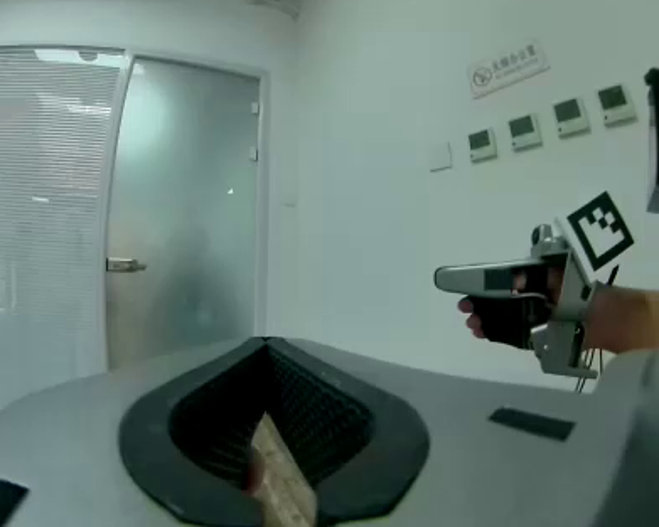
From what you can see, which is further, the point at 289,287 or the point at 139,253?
the point at 289,287

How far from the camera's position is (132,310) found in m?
1.059

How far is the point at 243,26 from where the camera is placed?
1146mm

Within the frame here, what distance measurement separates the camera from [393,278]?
1.031m

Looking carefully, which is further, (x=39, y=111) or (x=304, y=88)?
(x=304, y=88)

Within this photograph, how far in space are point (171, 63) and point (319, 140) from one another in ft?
3.253

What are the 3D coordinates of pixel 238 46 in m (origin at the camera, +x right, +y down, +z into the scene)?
(-0.488, -1.345, 1.150)

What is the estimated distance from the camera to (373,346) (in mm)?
1101

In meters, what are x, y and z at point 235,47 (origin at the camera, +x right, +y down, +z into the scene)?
(-0.506, -1.325, 1.140)

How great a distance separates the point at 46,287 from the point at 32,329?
0.257 meters

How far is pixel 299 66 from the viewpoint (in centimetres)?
137.3

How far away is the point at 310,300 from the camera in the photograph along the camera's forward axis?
1399mm

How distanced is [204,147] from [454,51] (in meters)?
1.242

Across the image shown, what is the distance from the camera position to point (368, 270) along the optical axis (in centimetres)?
111.6

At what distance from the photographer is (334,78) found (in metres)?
1.169

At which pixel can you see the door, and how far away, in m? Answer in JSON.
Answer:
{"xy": [196, 228], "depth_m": 1.200}

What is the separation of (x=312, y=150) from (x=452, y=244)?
89.4 centimetres

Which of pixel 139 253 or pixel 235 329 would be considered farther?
pixel 235 329
